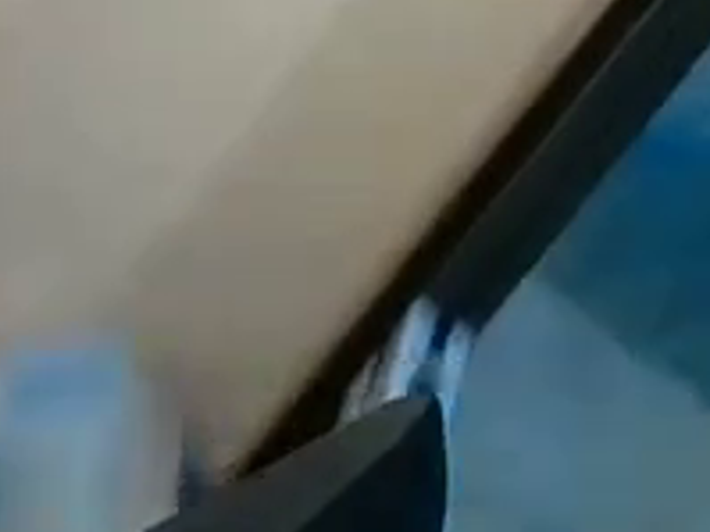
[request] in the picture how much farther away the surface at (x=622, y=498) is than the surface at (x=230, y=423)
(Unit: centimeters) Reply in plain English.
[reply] Estimated 80.6 cm.
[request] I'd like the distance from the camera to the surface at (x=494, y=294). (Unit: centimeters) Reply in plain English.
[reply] It's about 28.4 cm away.
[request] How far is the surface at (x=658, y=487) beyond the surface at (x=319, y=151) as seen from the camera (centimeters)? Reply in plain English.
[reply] The surface at (x=658, y=487) sits 83.4 cm further back.
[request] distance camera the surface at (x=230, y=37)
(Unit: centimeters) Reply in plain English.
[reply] I'd say 25.6 cm.
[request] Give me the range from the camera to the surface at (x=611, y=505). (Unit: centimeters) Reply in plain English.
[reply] Roughly 110.0 cm from the viewpoint.
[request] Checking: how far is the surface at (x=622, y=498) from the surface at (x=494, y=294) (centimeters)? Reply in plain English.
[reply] Around 87.4 cm, point to point.
